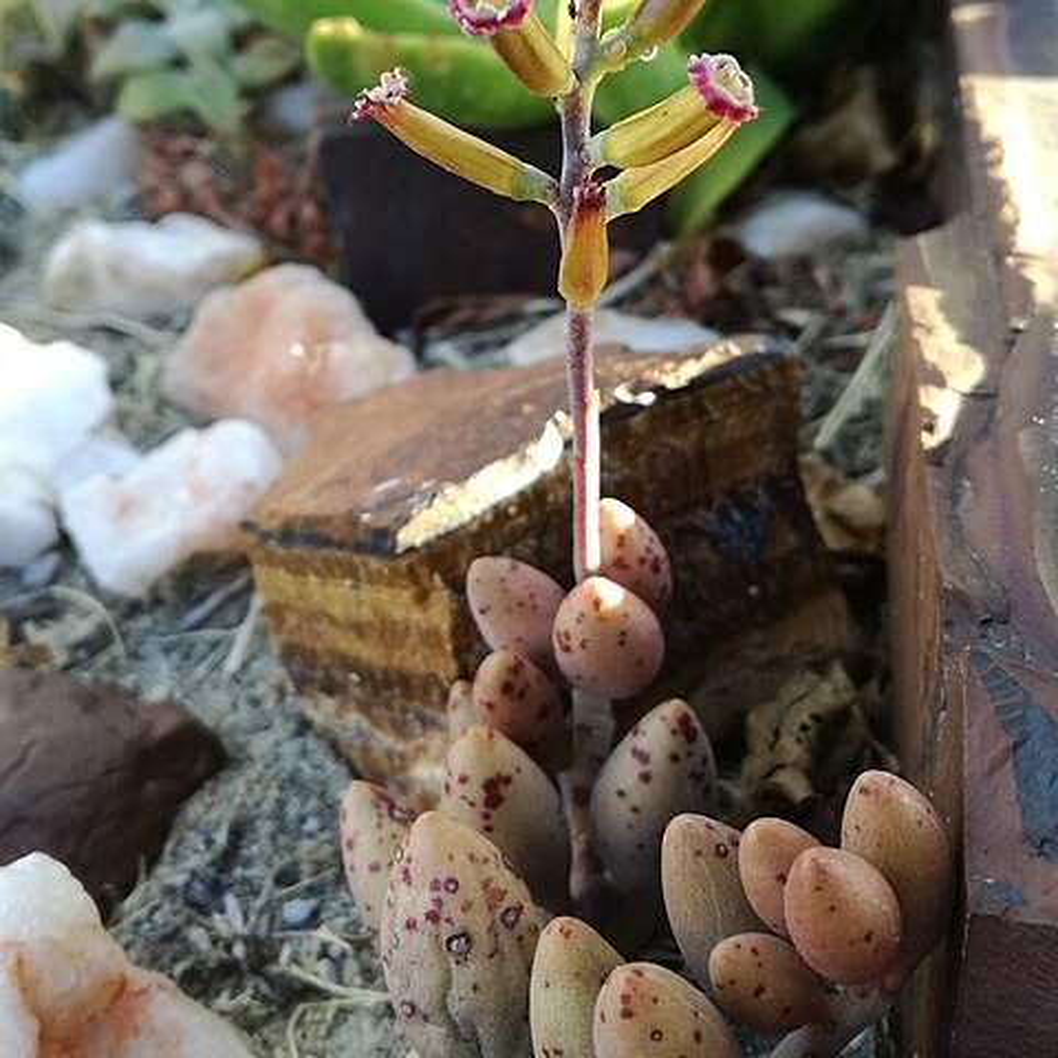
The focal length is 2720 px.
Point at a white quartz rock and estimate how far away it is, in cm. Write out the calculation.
Position in the image: (281, 353)
Opposite edges: (166, 369), (402, 347)
Apparent span = sqrt((402 - 166)^2 + (369 - 347)^2) = 237 px
Actual span ≈ 2.7 cm
Depth = focal length * actual span / apparent span = 2720 * 2.7 / 237 = 31.0 cm
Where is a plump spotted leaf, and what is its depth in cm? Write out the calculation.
Position in the image: (902, 854)
Opposite edges: (871, 772), (935, 942)
Apparent span = sqrt((935 - 871)^2 + (942 - 772)^2) = 182 px
Actual span ≈ 1.2 cm
Depth = focal length * actual span / apparent span = 2720 * 1.2 / 182 = 17.9 cm
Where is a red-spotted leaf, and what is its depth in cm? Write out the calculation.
Position in the image: (651, 790)
Opposite edges: (611, 882), (688, 706)
Apparent span = sqrt((688 - 611)^2 + (882 - 706)^2) = 192 px
Actual span ≈ 1.4 cm
Depth = focal length * actual span / apparent span = 2720 * 1.4 / 192 = 19.8 cm
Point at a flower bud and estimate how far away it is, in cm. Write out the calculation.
Position in the image: (450, 144)
Opposite edges: (360, 93), (549, 199)
Apparent span = sqrt((549 - 360)^2 + (199 - 93)^2) = 217 px
Actual span ≈ 1.4 cm
Depth = focal length * actual span / apparent span = 2720 * 1.4 / 217 = 17.5 cm
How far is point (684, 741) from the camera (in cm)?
19.9
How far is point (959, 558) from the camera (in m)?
0.195
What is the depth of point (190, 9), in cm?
36.4
